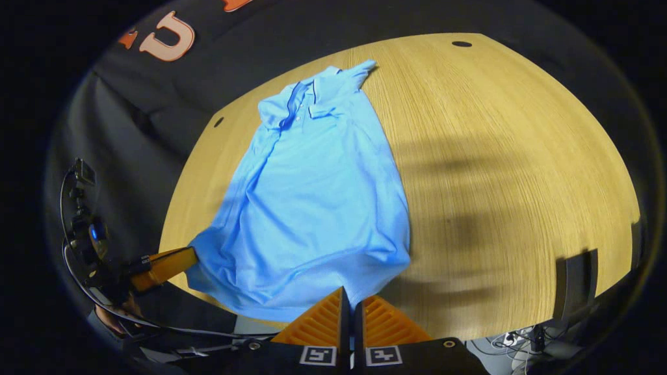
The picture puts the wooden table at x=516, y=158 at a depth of 15.7 cm.
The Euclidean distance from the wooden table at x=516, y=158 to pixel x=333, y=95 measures 30.2 cm.
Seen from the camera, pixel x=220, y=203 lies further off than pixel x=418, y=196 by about 15.9 cm.
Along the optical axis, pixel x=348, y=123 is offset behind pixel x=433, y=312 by 14.9 cm.
